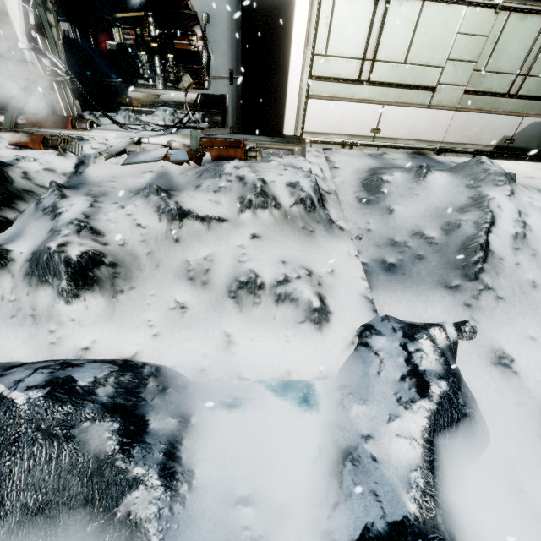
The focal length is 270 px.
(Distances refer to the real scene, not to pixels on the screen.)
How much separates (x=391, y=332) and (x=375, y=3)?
6310mm

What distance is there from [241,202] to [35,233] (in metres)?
2.73

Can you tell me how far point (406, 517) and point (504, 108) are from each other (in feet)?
28.5

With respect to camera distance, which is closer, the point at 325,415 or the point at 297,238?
the point at 325,415

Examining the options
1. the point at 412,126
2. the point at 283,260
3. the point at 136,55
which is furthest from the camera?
the point at 136,55

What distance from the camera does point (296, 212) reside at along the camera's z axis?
4324mm

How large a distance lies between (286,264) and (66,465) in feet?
9.48

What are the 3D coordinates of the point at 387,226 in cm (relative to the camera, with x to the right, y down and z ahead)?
(205, -78, 474)

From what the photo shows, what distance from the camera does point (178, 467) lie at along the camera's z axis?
88.0 inches

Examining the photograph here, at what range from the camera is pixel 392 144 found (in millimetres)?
6961

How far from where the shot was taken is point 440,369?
2.92 m

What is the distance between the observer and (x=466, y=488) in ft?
8.15

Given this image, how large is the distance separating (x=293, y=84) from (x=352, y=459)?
7020mm

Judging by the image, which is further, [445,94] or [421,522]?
[445,94]

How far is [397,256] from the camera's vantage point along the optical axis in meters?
4.29

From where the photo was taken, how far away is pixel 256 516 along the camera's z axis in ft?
7.05

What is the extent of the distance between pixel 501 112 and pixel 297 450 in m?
8.72

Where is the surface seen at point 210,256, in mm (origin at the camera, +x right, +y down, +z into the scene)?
(-801, -188, 3637)

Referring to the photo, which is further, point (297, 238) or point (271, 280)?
point (297, 238)

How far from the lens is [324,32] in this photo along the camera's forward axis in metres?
5.52

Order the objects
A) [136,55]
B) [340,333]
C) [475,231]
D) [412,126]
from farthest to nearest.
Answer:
[136,55], [412,126], [475,231], [340,333]

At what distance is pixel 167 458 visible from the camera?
2248mm

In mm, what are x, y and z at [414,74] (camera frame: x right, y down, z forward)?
(3218, -4369, 6039)
